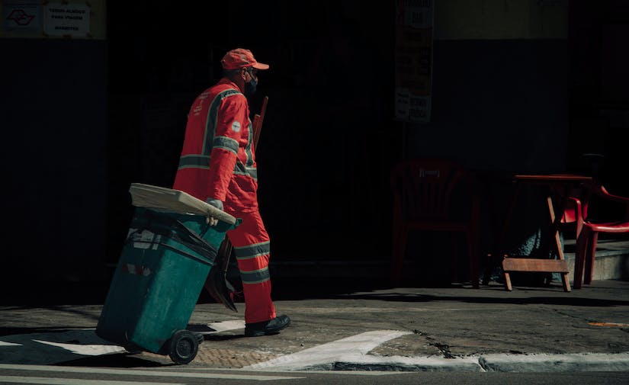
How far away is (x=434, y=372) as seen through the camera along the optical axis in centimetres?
1259

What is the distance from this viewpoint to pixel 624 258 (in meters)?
22.2

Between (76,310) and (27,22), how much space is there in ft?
12.0

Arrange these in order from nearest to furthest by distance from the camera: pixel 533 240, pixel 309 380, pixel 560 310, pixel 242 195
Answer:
pixel 309 380
pixel 242 195
pixel 560 310
pixel 533 240

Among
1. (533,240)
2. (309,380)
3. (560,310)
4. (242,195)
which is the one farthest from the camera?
(533,240)

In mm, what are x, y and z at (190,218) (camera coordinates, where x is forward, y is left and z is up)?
(12867, 745, -155)

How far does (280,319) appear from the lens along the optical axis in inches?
587

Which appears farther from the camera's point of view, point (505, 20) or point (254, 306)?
point (505, 20)

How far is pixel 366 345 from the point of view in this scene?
533 inches

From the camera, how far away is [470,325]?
50.7ft

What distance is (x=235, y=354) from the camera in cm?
1353

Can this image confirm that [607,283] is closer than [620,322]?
No

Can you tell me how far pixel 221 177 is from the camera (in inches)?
535

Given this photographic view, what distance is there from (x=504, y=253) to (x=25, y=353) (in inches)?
307

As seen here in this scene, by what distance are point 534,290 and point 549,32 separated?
2407mm

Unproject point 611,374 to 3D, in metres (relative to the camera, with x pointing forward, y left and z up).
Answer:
(12.62, -1.74, -1.07)

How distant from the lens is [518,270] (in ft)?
64.4

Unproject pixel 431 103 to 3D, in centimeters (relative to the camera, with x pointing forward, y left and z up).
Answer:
(2029, -111, 84)

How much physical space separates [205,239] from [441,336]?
7.20 feet

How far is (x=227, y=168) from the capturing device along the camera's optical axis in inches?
538

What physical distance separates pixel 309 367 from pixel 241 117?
6.72 feet

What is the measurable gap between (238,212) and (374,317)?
2291mm

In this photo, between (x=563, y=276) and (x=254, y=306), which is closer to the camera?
(x=254, y=306)
